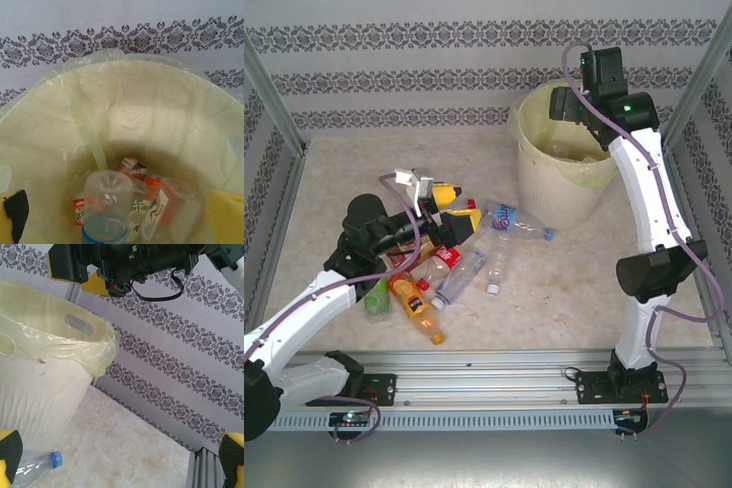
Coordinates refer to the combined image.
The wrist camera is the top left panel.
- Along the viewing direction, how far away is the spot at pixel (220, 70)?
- Approximately 44.8 cm.
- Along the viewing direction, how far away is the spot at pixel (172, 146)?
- Approximately 31.1 cm.
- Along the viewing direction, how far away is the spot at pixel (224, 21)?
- Approximately 34.2 cm.
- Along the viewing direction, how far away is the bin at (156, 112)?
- Approximately 27.1 cm.
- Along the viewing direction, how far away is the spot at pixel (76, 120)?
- Approximately 26.5 cm.
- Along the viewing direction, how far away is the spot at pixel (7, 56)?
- Approximately 36.4 cm.
